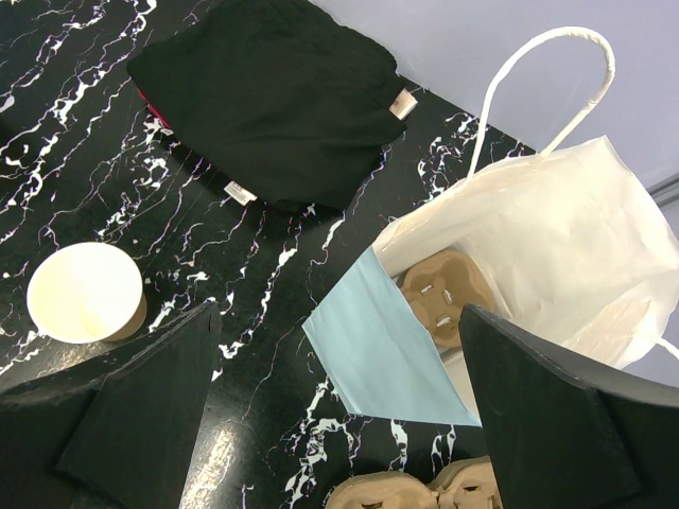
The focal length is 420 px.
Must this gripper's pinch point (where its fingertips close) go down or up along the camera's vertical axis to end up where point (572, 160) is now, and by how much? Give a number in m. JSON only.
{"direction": "up", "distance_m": 0.094}

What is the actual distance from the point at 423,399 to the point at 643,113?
1.641 ft

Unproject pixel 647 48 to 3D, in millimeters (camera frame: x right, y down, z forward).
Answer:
(339, -235, 458)

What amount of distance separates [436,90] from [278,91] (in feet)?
0.851

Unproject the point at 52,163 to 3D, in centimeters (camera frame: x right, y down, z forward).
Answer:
(-33.4, -10.9, 47.1)

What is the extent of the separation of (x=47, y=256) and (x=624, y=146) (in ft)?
2.412

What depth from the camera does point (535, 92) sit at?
561 mm

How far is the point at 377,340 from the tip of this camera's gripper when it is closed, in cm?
14.4

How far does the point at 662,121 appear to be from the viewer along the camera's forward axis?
519 millimetres

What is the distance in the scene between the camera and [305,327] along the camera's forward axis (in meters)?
0.468

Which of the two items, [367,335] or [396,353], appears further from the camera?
[367,335]

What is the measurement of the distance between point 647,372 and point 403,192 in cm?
36.3

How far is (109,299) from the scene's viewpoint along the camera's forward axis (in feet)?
1.293

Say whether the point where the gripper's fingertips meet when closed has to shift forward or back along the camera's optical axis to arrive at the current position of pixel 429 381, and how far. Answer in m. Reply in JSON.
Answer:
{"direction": "forward", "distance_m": 0.093}

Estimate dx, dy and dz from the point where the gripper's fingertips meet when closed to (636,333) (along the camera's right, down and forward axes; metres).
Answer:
(0.191, 0.029, 0.117)

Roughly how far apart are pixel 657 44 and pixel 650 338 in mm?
374

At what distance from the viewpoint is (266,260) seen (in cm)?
49.2

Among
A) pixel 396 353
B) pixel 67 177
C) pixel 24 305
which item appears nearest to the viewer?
pixel 396 353

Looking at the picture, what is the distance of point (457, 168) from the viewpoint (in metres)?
0.600

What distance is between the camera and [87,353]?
1.374 feet

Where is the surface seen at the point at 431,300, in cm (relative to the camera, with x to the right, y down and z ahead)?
(10.9, 5.2, 51.7)

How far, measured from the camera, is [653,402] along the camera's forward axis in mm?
61

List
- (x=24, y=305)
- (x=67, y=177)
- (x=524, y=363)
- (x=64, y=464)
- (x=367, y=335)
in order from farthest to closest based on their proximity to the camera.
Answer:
(x=67, y=177) → (x=24, y=305) → (x=367, y=335) → (x=524, y=363) → (x=64, y=464)

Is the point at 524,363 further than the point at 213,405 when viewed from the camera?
No

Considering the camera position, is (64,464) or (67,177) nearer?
(64,464)

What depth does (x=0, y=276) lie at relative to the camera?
423 millimetres

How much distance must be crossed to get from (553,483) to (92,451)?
0.090m
